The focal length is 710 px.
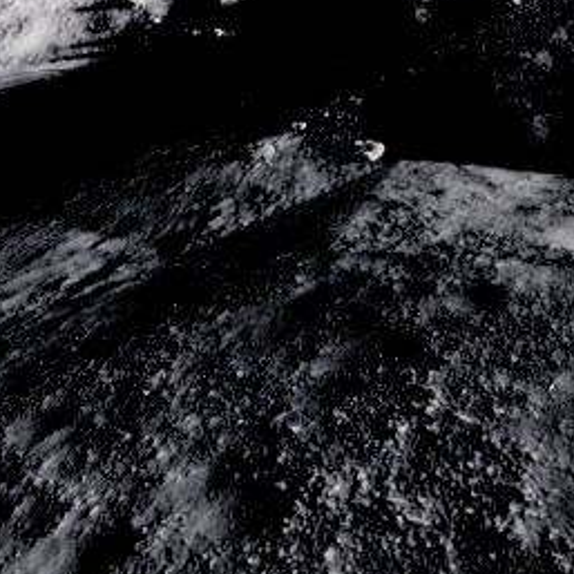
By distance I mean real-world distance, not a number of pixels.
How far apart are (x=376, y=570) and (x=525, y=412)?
1.69 m

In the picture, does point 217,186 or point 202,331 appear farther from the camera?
point 217,186

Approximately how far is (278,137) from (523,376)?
14213 millimetres

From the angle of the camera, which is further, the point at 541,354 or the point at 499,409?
the point at 541,354

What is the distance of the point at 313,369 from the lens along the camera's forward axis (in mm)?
6384

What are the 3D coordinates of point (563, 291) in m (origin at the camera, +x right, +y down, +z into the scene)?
(2.64, 0.05, 6.47)

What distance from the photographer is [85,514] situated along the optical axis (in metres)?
5.22

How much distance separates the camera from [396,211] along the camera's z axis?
11340 mm

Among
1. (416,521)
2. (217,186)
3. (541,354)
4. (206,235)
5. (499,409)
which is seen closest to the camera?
(416,521)

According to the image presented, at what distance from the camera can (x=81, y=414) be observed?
6.77 m

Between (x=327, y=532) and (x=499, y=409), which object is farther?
(x=499, y=409)

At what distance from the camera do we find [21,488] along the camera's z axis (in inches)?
230

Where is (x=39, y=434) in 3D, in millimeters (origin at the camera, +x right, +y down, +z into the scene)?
(-2111, 1310, 6629)

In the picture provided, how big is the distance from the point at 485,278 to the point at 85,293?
22.9 feet

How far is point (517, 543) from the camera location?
3703 millimetres

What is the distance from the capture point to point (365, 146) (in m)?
16.6

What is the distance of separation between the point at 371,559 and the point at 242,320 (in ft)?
14.1

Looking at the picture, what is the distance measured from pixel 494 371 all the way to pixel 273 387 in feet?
6.33

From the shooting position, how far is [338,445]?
5122 mm

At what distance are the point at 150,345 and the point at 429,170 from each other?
824 centimetres

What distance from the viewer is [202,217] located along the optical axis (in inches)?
576

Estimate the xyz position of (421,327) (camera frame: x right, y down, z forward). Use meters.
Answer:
(1.28, 0.39, 6.62)

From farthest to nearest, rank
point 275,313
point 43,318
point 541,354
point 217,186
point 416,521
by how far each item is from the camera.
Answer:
point 217,186 > point 43,318 > point 275,313 > point 541,354 > point 416,521
